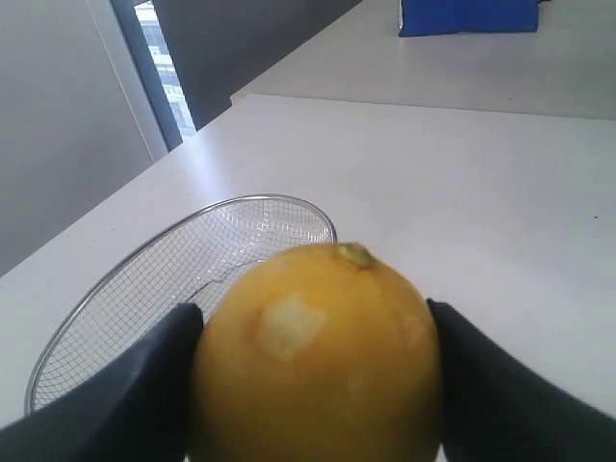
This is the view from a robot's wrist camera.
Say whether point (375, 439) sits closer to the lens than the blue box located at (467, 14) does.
Yes
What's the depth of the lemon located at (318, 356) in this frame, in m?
0.084 metres
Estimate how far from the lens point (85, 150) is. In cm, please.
104.3 centimetres
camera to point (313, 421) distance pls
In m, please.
0.081 metres
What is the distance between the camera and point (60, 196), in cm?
101.8 centimetres
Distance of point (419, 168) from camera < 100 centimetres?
Yes
